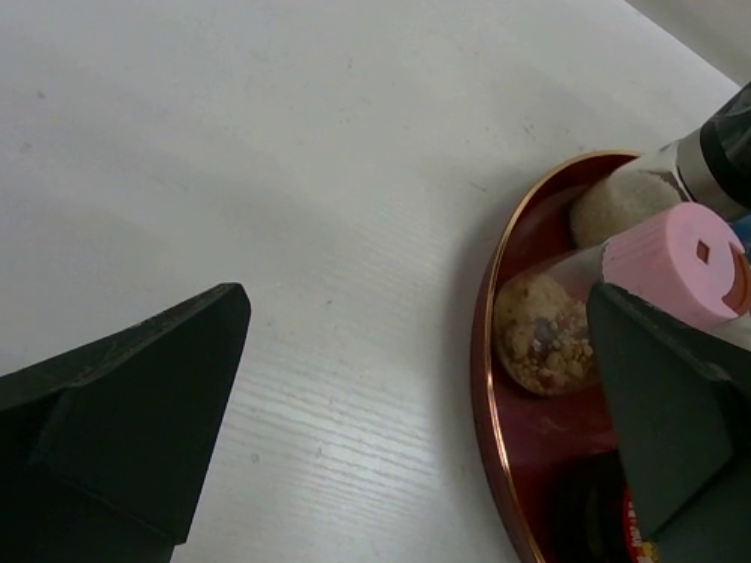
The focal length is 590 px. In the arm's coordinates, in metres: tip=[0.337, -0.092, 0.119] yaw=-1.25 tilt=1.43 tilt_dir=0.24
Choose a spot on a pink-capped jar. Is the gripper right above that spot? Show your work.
Pink-capped jar: at (679, 260)
Spot straight below the gripper: (280, 393)
Error right in the picture ≈ 0.102 m
Error up in the picture ≈ 0.035 m
Picture right, in the arm's axes = (cos(yaw), sin(yaw)) = (cos(-1.25), sin(-1.25)) = (0.315, -0.949)
Picture up, in the arm's axes = (-sin(yaw), cos(yaw)) = (0.949, 0.315)
Move = error right · picture right + error up · picture up = 0.102 · (0.315, -0.949) + 0.035 · (0.949, 0.315) = (0.065, -0.086) m
Goal = tip + move = (0.337, -0.092) + (0.065, -0.086) = (0.402, -0.178) m
Distance to move = √(0.065² + (-0.086)²) = 0.108 m
Lined up (within 0.02 m)? 0.108 ≥ 0.02, so no
